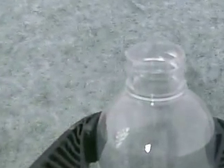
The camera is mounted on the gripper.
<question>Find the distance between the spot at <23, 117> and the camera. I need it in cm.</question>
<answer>24.7 centimeters</answer>
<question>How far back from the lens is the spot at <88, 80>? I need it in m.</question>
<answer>0.255 meters</answer>
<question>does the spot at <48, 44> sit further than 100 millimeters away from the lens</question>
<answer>yes</answer>
